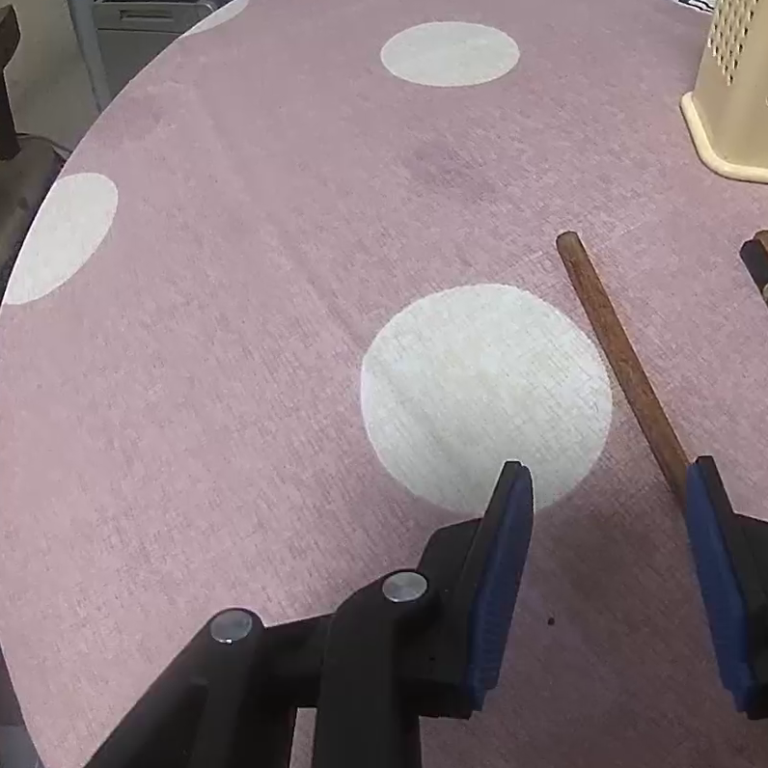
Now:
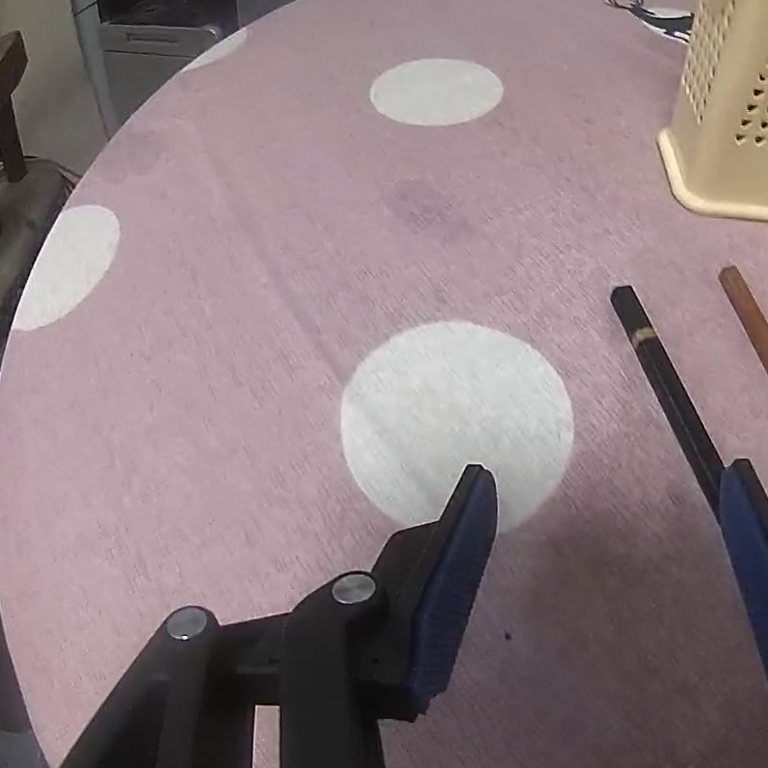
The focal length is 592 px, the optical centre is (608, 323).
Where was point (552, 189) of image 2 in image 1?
[576, 151]
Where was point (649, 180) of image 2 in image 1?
[675, 144]
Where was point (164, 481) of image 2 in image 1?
[167, 462]
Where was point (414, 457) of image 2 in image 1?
[440, 428]
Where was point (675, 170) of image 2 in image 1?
[701, 134]
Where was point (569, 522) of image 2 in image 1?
[612, 496]
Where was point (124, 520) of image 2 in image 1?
[124, 505]
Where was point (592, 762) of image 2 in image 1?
[645, 753]
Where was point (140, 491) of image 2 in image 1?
[141, 473]
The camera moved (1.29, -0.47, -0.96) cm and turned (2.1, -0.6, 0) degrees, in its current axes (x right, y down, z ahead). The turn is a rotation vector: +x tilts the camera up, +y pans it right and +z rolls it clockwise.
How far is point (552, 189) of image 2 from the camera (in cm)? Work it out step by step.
Same point in image 1: (576, 151)
Lens distortion: small
Corrected for the turn = (576, 151) rotated by (-2.1, 0.6, 0) degrees = (583, 174)
Parallax in x = 583 − 552 = 31 px
Pixels from centre = 583 − 608 = -25 px
Depth = (focal length × move right − pixels from centre × move ahead) ÷ parallax = (592 × 1.29 − (-25) × (-0.96)) ÷ 31 = (763.68 − 24) ÷ 31 = 739.68 ÷ 31 = 23.9 cm
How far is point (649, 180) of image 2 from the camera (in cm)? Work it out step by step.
Same point in image 1: (675, 144)
Lens distortion: small
Corrected for the turn = (675, 144) rotated by (-2.1, 0.6, 0) degrees = (681, 167)
Parallax in x = 681 − 649 = 32 px
Pixels from centre = 681 − 608 = 73 px
Depth = (focal length × move right − pixels from centre × move ahead) ÷ parallax = (592 × 1.29 − 73 × (-0.96)) ÷ 32 = (763.68 − (-70.08)) ÷ 32 = 833.76 ÷ 32 = 26.1 cm
